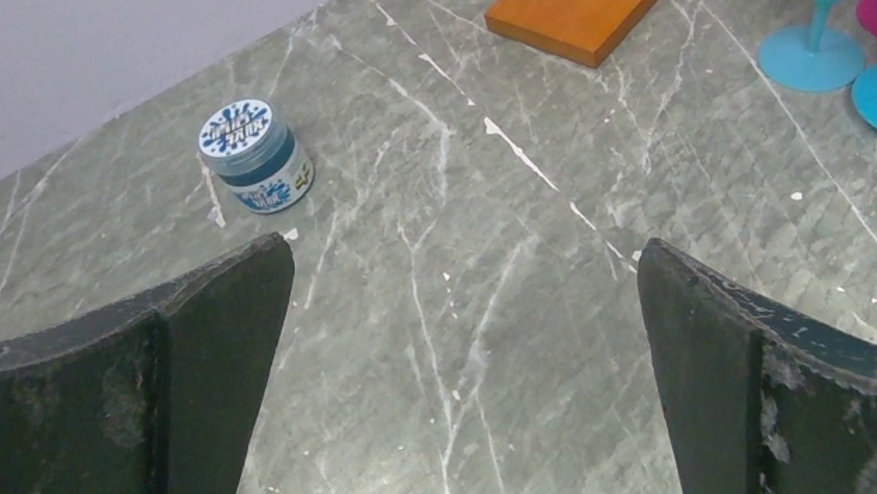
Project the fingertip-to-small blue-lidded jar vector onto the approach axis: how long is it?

About 20.6 cm, forward only.

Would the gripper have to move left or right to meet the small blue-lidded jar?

I'm going with left.

